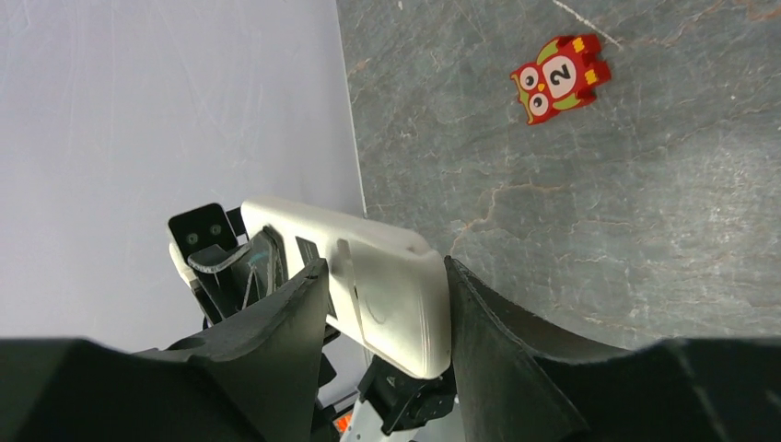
**Question:** Find the true width of the red owl tile.
a) 6.6 cm
b) 11.4 cm
c) 3.8 cm
**Answer:** a

